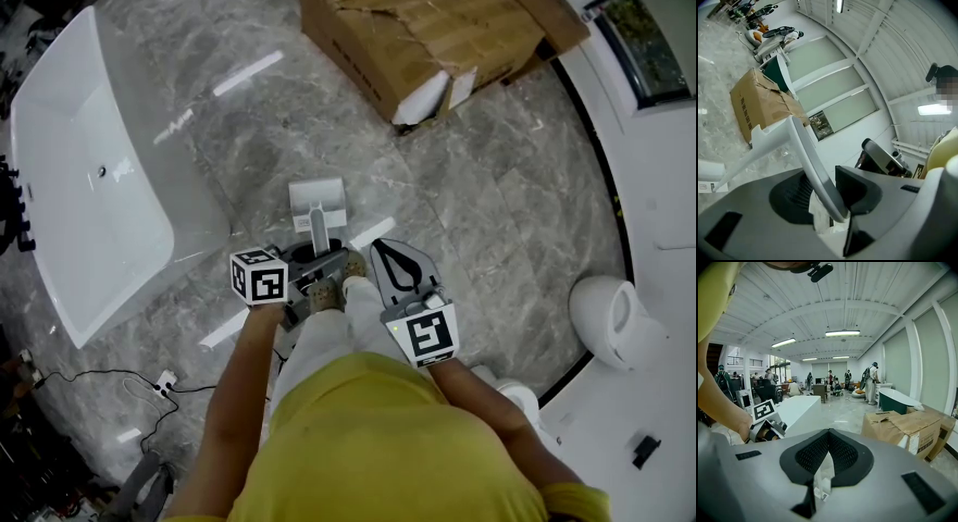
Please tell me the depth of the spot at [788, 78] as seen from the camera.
5.4 ft.
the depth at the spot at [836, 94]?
6.6 ft.
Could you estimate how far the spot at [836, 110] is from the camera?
6.8 ft.
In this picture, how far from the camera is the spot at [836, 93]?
6.6 ft.
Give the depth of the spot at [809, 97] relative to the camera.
6.5 ft.
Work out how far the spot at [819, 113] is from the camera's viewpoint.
6.7 ft.
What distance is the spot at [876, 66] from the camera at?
5.3 ft.
